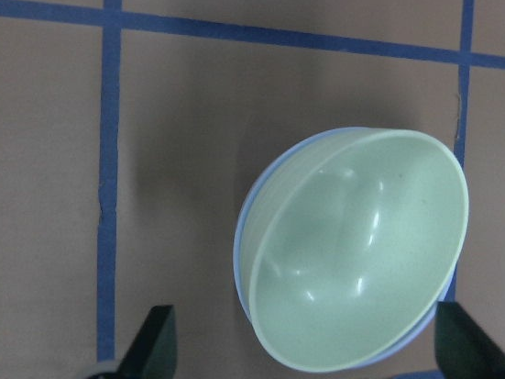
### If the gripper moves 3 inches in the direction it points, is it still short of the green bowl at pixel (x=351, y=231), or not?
yes

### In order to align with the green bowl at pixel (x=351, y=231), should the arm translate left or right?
right

